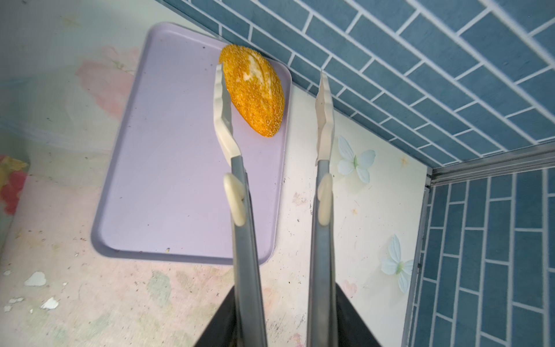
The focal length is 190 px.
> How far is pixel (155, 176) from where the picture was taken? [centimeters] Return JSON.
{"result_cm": 31.5}
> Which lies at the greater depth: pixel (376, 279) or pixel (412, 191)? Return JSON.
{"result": "pixel (412, 191)"}
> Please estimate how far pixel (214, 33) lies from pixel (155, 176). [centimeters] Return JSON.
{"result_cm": 29.3}
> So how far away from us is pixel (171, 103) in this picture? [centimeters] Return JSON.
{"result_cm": 34.0}
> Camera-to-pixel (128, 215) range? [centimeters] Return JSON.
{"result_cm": 29.8}
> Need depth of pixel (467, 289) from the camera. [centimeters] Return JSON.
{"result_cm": 41.2}
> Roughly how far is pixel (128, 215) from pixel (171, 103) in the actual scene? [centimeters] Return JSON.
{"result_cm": 18.5}
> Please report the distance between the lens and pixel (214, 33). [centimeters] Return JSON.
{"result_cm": 39.5}
